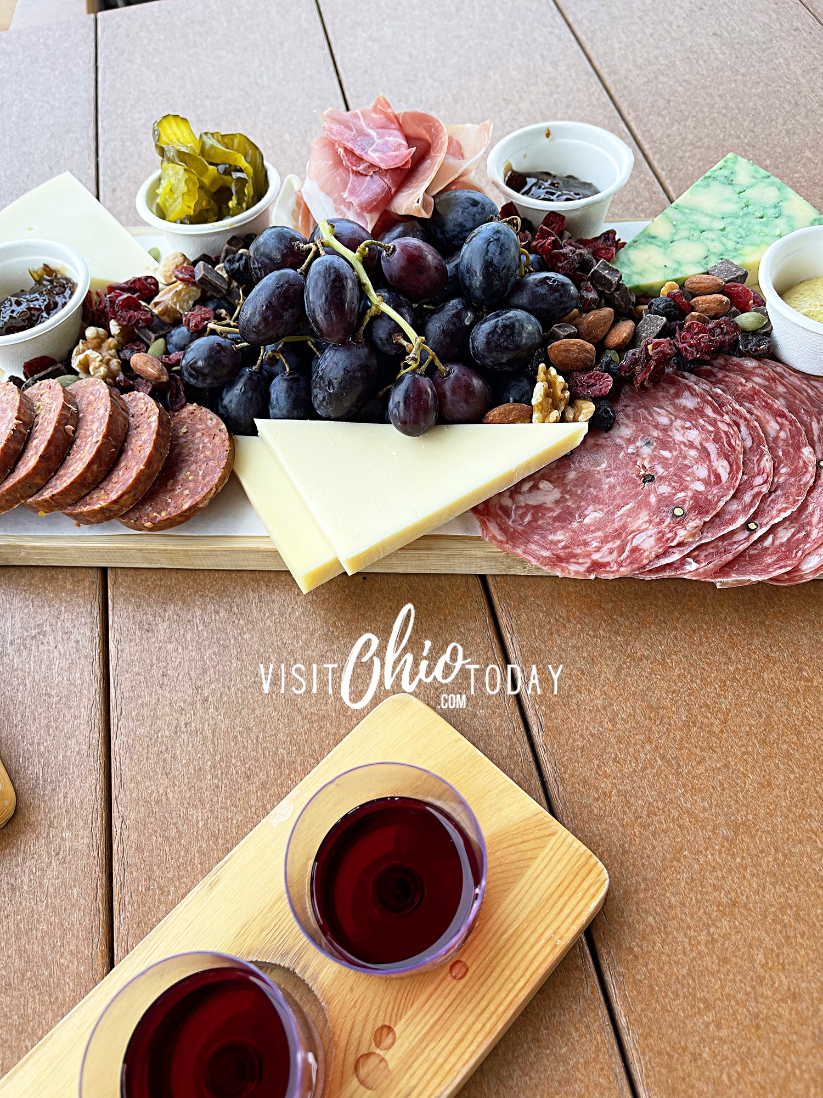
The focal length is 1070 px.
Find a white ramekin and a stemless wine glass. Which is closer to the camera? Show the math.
White ramekin: pixel (210, 229), depth ≈ 45.7 cm
Stemless wine glass: pixel (386, 869), depth ≈ 31.5 cm
Comparison: 31.5 < 45.7
Closer to the camera: stemless wine glass
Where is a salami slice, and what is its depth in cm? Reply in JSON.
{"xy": [623, 487], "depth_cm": 40.6}
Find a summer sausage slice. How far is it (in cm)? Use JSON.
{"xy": [85, 446], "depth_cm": 40.4}
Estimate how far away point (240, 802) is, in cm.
36.2
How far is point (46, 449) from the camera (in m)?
0.399
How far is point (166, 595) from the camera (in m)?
0.416
